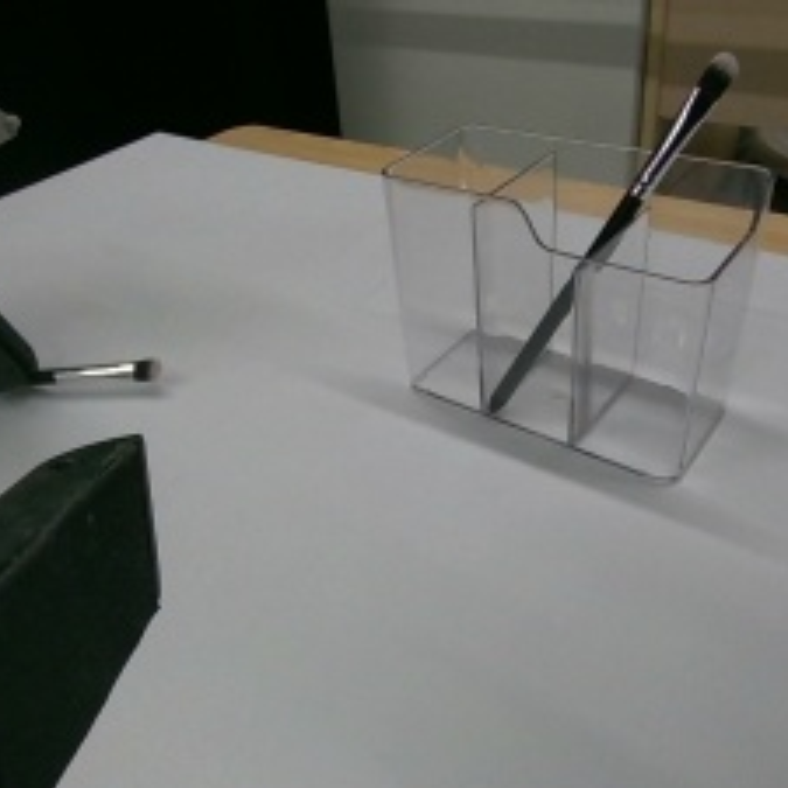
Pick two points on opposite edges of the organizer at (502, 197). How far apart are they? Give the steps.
True size ≈ 13.2 cm
Opposite edges: (395, 275), (742, 328)
Size in pixels = √((742 - 395)² + (328 - 275)²) = 351 px
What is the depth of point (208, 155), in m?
0.633
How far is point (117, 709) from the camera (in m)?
0.231
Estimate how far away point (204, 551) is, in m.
0.280
